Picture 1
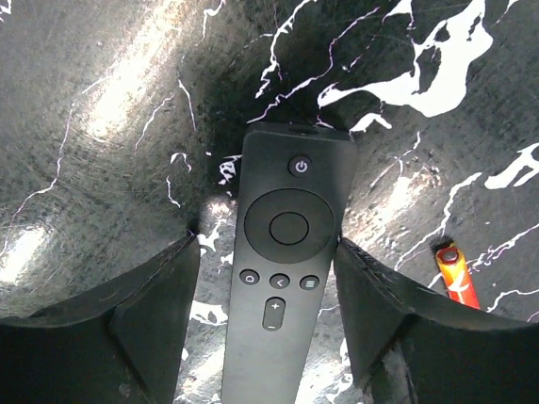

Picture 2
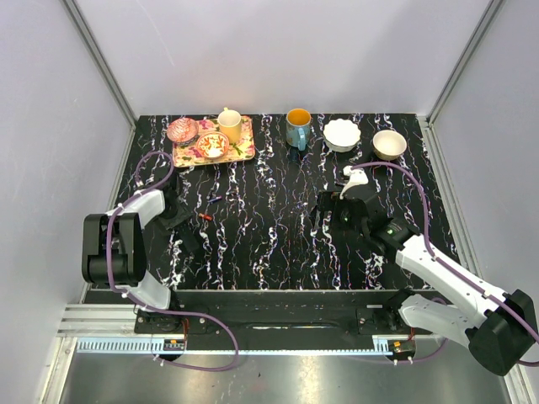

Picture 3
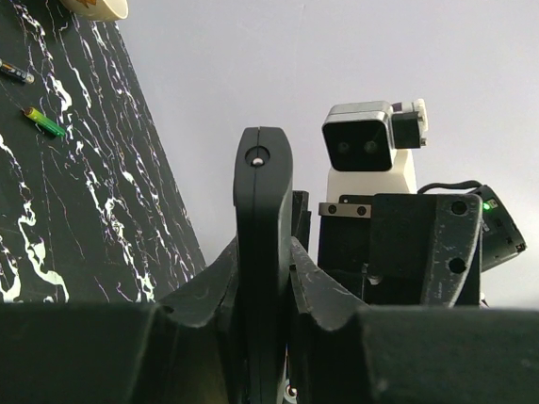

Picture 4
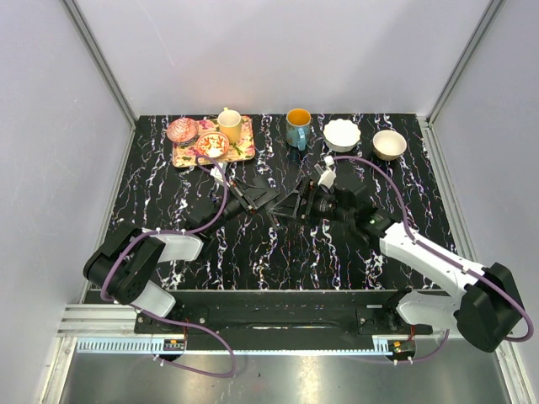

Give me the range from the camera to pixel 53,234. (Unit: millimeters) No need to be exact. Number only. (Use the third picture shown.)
342
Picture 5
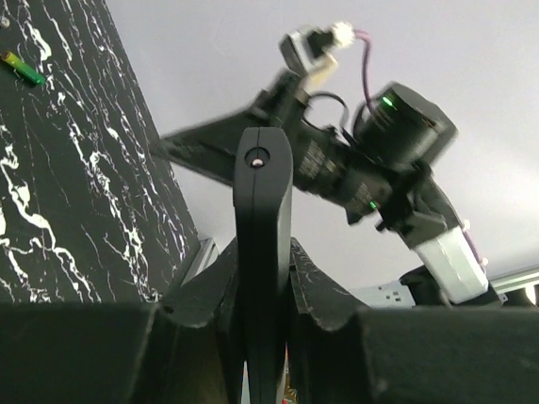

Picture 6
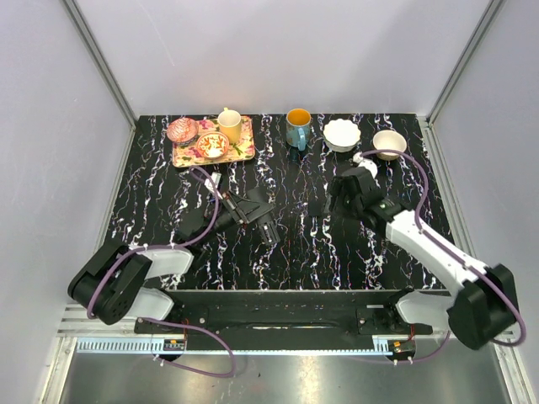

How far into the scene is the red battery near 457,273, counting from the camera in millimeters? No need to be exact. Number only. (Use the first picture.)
152
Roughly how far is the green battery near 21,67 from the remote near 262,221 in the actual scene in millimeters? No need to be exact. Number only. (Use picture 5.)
390
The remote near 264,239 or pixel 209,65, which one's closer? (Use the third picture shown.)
remote near 264,239
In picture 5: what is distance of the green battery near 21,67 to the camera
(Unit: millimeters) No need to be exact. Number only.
353
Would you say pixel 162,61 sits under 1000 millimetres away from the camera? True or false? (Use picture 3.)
true
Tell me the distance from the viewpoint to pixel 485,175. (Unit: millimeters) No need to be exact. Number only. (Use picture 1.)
141
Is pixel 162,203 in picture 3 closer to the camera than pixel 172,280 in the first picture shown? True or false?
false
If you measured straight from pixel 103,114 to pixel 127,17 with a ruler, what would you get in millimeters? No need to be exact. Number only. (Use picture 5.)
296
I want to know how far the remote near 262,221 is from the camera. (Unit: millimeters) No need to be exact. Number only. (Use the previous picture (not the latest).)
77
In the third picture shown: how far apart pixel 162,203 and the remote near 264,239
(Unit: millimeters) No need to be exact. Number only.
560
